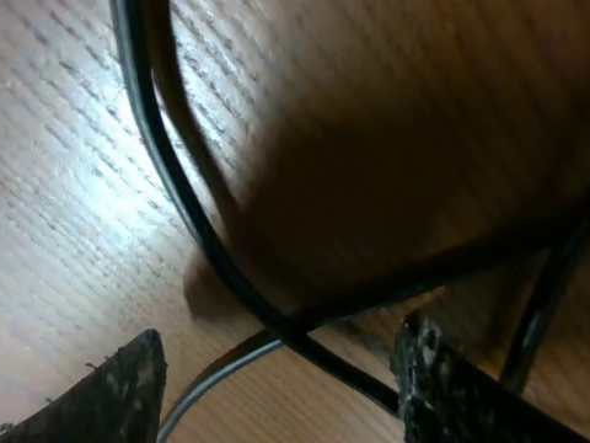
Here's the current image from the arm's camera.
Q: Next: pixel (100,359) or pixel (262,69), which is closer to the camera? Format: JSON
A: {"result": "pixel (262,69)"}
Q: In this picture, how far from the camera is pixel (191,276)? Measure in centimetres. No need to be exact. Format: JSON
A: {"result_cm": 10}
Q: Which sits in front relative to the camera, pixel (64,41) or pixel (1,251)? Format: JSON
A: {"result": "pixel (64,41)"}
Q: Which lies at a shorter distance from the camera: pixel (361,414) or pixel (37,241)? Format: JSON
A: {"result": "pixel (37,241)"}
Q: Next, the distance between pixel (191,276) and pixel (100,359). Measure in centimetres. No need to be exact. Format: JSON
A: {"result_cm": 5}
